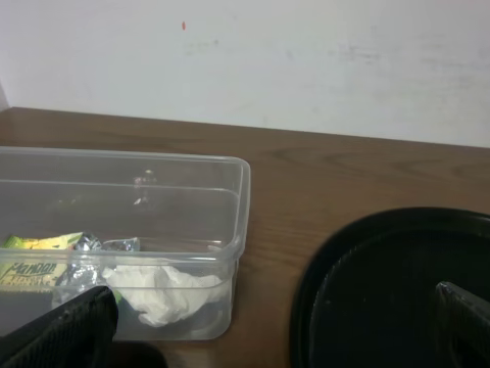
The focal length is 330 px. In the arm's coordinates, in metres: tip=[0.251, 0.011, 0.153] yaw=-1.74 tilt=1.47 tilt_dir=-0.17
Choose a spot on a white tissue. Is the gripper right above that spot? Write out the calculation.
White tissue: at (170, 302)
Where the gripper would land: below the picture
Offset right in the picture ~ -0.067 m
Offset up in the picture ~ 0.100 m
Picture right, in the arm's axes = (cos(yaw), sin(yaw)) = (cos(-1.74), sin(-1.74)) = (-0.168, -0.986)
Picture up, in the arm's axes = (-sin(yaw), cos(yaw)) = (0.986, -0.168)
Move = offset right * picture right + offset up * picture up = -0.067 * (-0.168, -0.986) + 0.100 * (0.986, -0.168) = (0.110, 0.049) m
Goal = tip + move = (0.251, 0.011) + (0.110, 0.049) = (0.361, 0.060) m
Distance to move = sqrt(0.110**2 + 0.049**2) = 0.120 m
Lined up (within 0.02 m)? 0.120 >= 0.02, so no
